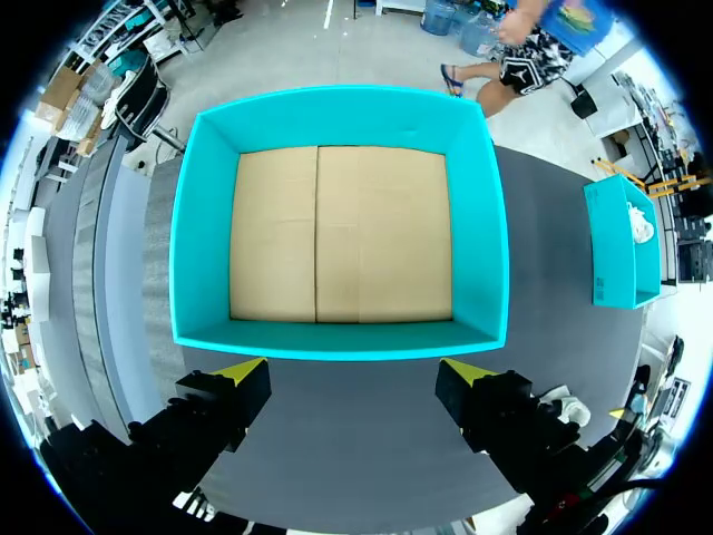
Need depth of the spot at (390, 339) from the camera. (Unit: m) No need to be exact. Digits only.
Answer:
0.25
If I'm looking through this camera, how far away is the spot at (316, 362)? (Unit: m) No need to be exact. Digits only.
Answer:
0.35
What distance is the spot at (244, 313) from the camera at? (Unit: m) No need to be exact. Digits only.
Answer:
0.34
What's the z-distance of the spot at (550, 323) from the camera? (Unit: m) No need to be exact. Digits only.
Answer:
0.35
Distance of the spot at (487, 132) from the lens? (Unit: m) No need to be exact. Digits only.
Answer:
0.21
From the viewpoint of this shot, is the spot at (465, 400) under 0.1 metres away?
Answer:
yep
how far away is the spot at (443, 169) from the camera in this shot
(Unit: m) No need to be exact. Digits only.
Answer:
0.35
